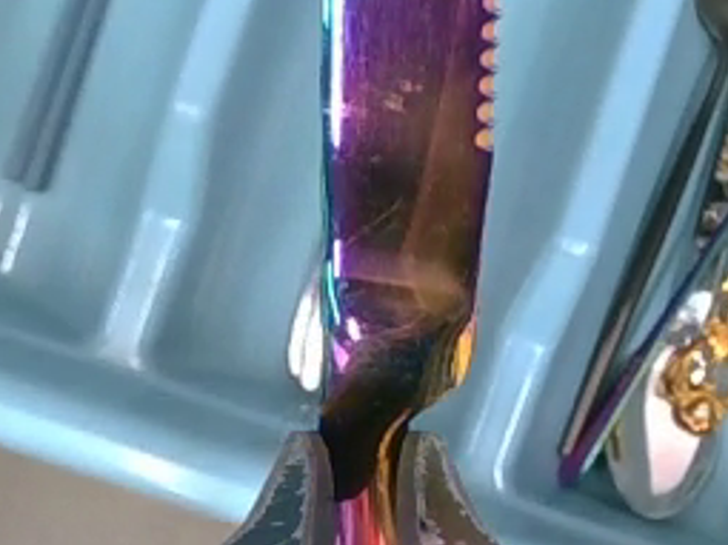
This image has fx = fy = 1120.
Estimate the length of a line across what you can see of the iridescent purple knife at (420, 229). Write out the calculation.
Real size ≈ 1.8 cm
Edge pixels: (326, 228), (480, 230)
Size in the image = √((480 - 326)² + (230 - 228)²) = 154 px
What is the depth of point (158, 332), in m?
0.354
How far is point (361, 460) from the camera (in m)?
0.131
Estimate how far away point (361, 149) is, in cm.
12.4
